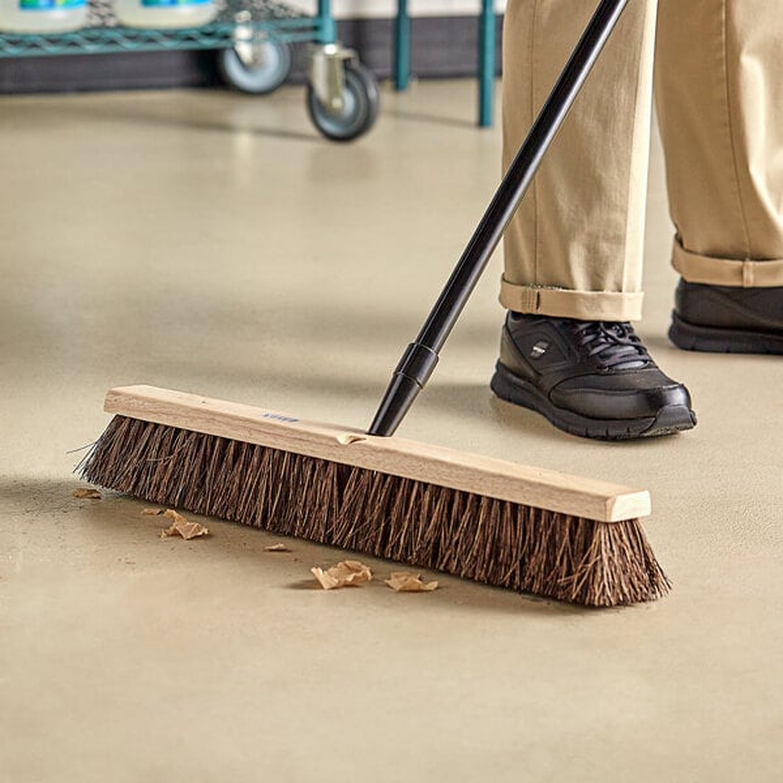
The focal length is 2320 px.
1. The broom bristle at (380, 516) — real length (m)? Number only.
0.63
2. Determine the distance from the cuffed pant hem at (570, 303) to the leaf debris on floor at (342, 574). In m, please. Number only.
0.68
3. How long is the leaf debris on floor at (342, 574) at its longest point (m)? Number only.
0.06
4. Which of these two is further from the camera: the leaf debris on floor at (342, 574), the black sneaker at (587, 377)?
black sneaker
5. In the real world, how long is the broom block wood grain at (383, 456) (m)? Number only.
0.58
